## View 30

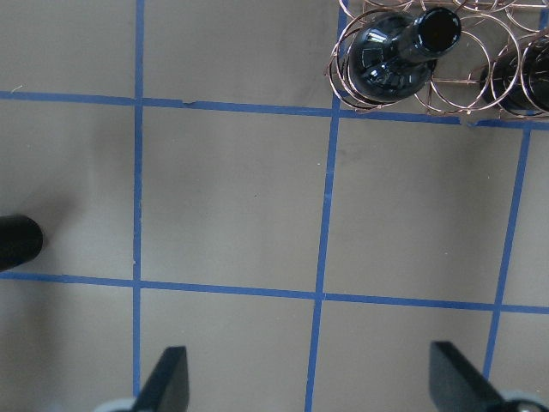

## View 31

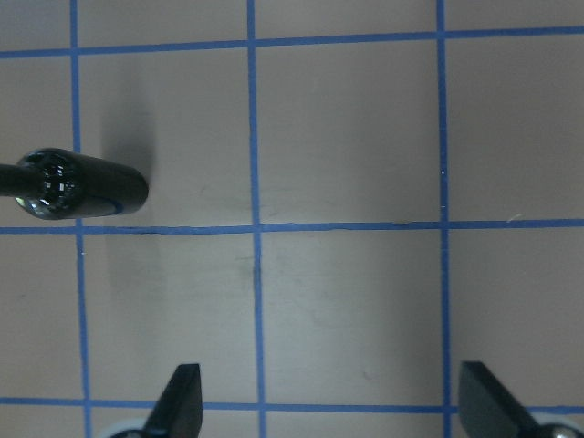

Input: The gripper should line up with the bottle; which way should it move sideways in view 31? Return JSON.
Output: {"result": "left"}
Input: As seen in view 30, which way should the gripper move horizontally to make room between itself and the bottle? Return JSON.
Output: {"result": "left"}
